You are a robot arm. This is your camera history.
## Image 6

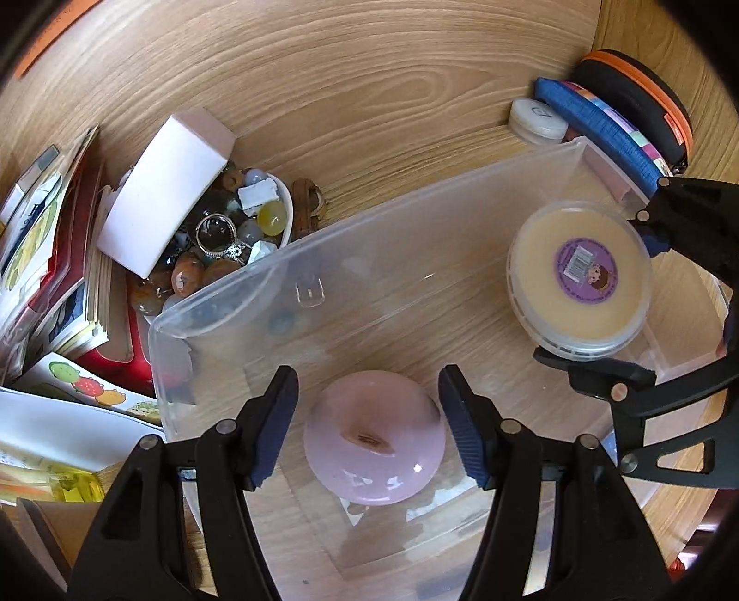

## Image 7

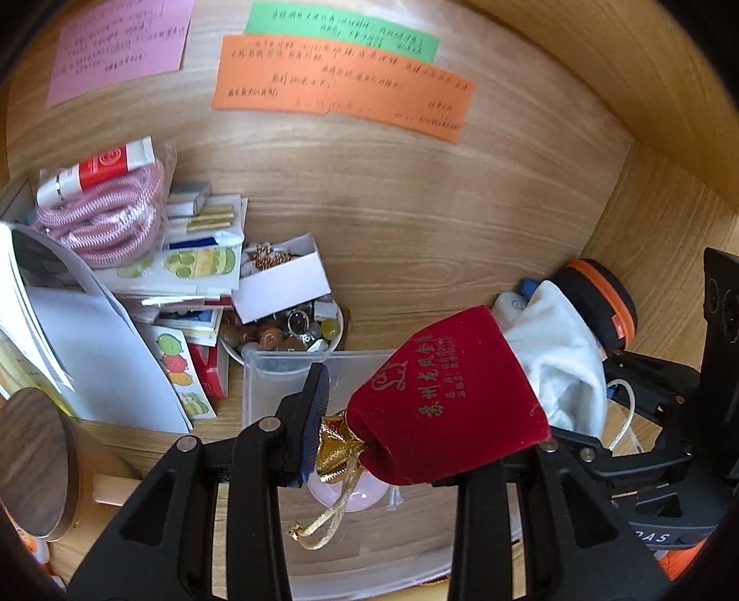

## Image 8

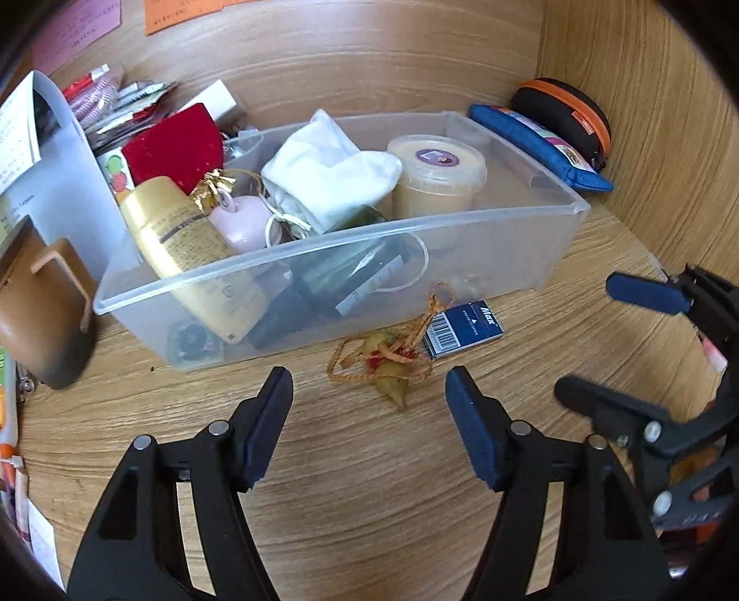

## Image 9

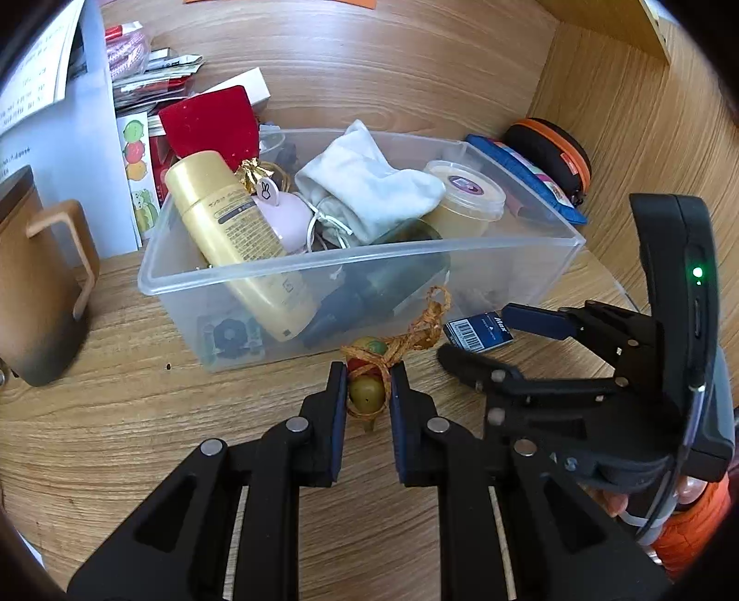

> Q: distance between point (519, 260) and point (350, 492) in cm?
15.1cm
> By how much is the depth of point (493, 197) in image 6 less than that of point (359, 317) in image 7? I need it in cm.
20.5cm
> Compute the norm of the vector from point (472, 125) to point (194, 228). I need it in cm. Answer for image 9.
42.6cm
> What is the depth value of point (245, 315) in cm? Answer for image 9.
10.6cm
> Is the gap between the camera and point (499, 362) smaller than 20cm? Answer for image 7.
Yes
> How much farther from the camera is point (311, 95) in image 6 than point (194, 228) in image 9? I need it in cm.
4.3cm
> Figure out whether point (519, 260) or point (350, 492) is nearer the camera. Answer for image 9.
Point (350, 492)
